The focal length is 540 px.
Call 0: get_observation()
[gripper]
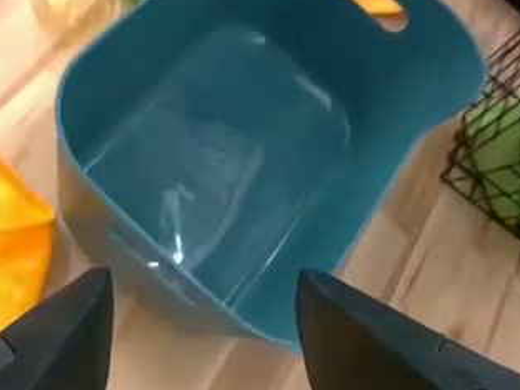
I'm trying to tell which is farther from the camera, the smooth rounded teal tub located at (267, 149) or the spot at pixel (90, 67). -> The smooth rounded teal tub located at (267, 149)
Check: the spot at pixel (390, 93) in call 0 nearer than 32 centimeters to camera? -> No
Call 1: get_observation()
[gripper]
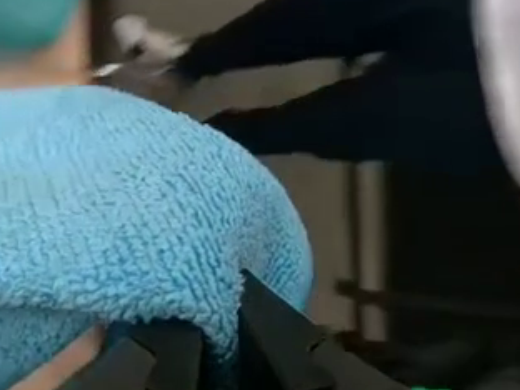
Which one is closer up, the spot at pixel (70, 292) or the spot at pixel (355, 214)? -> The spot at pixel (70, 292)
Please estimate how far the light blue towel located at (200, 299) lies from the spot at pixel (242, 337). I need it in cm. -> 0.9 centimeters
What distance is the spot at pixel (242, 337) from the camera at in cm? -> 8.0 centimeters
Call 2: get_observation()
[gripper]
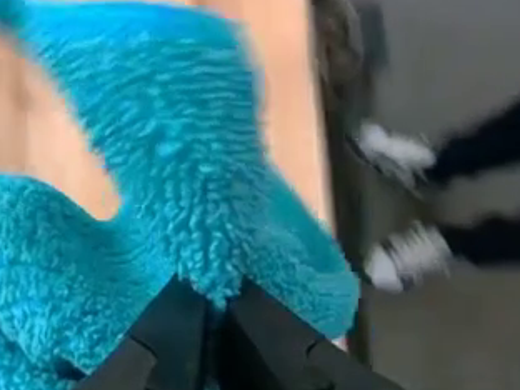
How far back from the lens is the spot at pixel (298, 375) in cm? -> 6.6 centimeters
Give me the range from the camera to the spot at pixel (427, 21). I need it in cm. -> 152.7 centimeters
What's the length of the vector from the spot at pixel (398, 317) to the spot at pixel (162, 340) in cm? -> 134.4 centimeters
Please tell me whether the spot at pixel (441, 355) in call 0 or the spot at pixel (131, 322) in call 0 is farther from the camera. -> The spot at pixel (131, 322) in call 0
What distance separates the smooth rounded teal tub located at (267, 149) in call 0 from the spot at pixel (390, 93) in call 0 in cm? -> 10.2 centimeters
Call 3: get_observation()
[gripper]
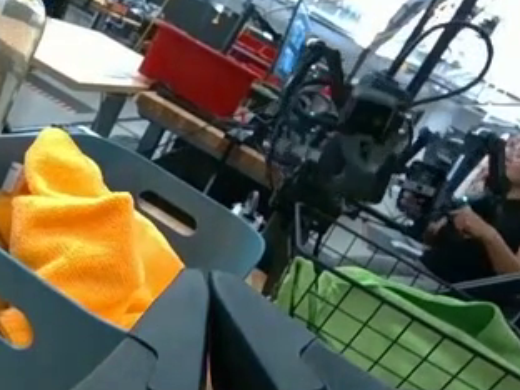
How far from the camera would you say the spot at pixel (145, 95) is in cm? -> 191.2 centimeters
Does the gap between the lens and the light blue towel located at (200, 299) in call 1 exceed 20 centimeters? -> No
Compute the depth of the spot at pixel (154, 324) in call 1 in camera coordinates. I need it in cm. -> 7.7 centimeters
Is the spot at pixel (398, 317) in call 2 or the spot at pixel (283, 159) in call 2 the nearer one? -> The spot at pixel (283, 159) in call 2
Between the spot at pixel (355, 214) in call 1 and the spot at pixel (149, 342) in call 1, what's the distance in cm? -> 170.8 centimeters
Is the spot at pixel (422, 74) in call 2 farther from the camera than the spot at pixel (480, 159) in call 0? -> Yes
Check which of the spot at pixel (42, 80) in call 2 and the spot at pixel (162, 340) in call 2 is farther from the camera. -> The spot at pixel (42, 80) in call 2
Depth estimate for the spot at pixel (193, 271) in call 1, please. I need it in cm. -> 8.4 centimeters
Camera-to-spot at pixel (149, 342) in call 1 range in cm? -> 7.1 centimeters
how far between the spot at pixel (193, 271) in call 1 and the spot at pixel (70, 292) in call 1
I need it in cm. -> 1.9 centimeters
